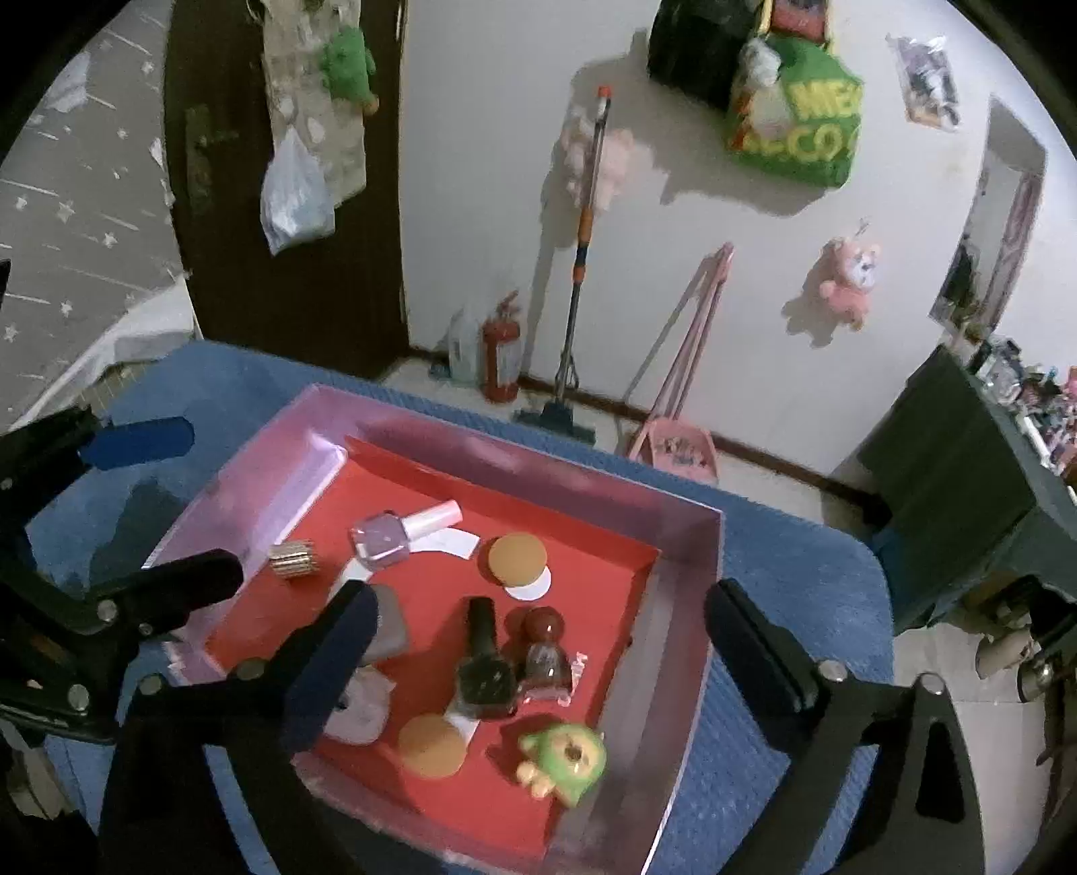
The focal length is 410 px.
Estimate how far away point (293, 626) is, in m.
0.228
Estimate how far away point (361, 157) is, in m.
0.859
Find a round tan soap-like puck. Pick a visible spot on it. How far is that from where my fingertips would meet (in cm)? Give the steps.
Where the fingertips would meet: pixel (543, 580), depth ≈ 12.9 cm
Round tan soap-like puck: pixel (517, 557), depth ≈ 26.3 cm
Ahead = object depth − fingertip depth = 26.3 − 12.9 = 13.4 cm
Right of the fingertips ≈ -1.5 cm
Down from the fingertips ≈ 2.2 cm
Straight-line distance = √(ahead² + right² + down²) = √(13.4² + (-1.5)² + 2.2²) = 13.7 cm
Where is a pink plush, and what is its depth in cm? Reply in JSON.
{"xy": [843, 293], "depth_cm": 80.4}
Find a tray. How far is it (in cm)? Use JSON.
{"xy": [274, 490], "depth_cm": 27.7}
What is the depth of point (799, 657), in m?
0.069
